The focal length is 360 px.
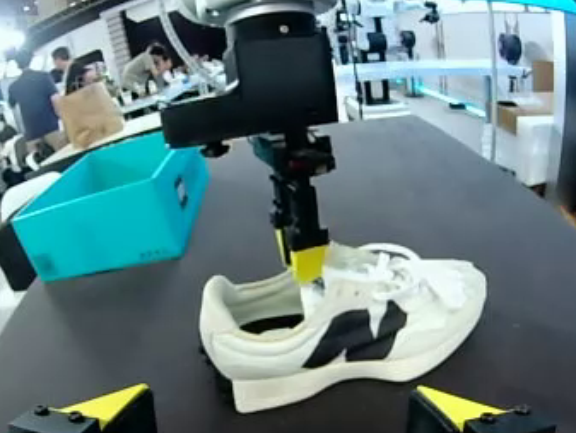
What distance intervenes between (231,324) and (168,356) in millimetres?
148

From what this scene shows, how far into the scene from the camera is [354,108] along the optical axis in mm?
3379

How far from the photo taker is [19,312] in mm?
494

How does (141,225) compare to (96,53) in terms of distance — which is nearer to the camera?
(141,225)

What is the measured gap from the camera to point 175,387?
13.12 inches

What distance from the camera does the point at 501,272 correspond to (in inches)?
15.97

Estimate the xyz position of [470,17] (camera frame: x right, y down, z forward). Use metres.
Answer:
(2.158, -2.430, 3.457)

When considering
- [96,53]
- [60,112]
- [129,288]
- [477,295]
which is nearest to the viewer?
[477,295]

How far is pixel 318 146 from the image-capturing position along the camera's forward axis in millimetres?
229

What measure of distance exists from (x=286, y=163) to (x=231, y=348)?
0.153 m

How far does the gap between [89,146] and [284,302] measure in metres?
2.174

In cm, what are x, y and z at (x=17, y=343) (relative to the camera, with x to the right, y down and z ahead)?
(-42.1, 18.4, 42.0)

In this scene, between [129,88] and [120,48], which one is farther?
[120,48]

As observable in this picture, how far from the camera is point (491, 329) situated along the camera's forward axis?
13.06 inches

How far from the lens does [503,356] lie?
297 mm

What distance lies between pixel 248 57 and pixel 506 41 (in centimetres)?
357.0

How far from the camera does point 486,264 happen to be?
0.427m

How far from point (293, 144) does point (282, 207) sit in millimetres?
55

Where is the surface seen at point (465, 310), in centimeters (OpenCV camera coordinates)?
(16.1, 8.1, 29.0)

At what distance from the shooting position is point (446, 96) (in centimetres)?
445.4

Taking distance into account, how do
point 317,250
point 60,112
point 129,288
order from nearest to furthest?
point 317,250 < point 129,288 < point 60,112

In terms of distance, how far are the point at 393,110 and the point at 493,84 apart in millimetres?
1623
